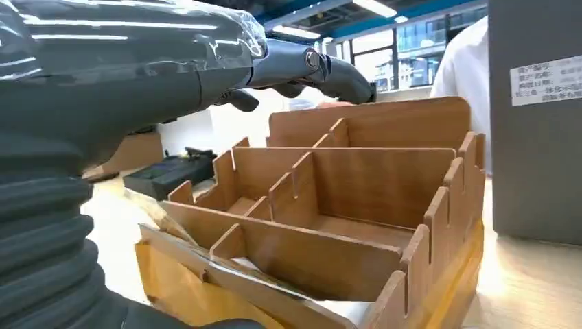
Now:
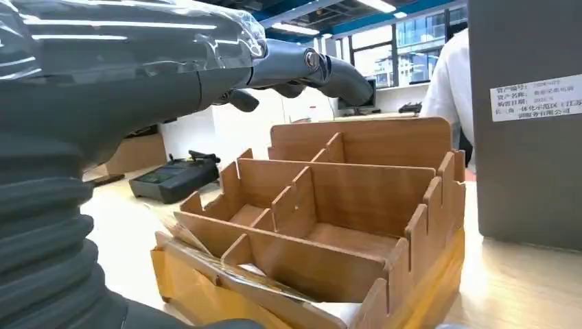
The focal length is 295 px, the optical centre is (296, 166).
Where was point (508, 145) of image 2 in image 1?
[528, 132]
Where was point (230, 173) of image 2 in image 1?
[224, 162]
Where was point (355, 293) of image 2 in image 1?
[365, 291]
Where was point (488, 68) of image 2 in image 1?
[509, 49]
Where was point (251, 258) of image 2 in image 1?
[245, 251]
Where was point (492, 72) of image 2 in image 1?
[514, 51]
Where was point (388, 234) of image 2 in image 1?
[401, 226]
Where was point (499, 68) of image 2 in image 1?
[522, 45]
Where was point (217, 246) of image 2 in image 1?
[206, 238]
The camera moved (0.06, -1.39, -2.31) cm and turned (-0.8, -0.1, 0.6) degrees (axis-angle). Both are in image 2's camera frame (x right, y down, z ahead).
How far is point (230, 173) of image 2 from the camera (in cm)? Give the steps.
Match in image 1: (224, 162)
Lens distortion: small
With the camera's turn undone = (224, 162) rotated by (0.8, 0.1, -0.6) degrees = (224, 159)
Shift in y = 159 − 173 = -14 px
Pixels from centre = 159 − 166 = -7 px
Depth = (focal length × move down − pixels from centre × move ahead) ÷ shift = (295 × (-1.39) − (-7) × (-2.31)) ÷ (-14) = (-410.05 − 16.17) ÷ (-14) = -426.22 ÷ (-14) = 30.4 cm
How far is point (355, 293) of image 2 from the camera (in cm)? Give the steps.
Match in image 1: (365, 291)
Lens distortion: small
With the camera's turn undone = (365, 291) rotated by (0.8, 0.1, -0.6) degrees = (366, 285)
Shift in x = 366 − 355 = 11 px
Pixels from centre = 366 − 296 = 70 px
Depth = (focal length × move right − pixels from centre × move ahead) ÷ shift = (295 × 0.06 − 70 × (-2.31)) ÷ 11 = (17.7 − (-161.7)) ÷ 11 = 179.4 ÷ 11 = 16.3 cm
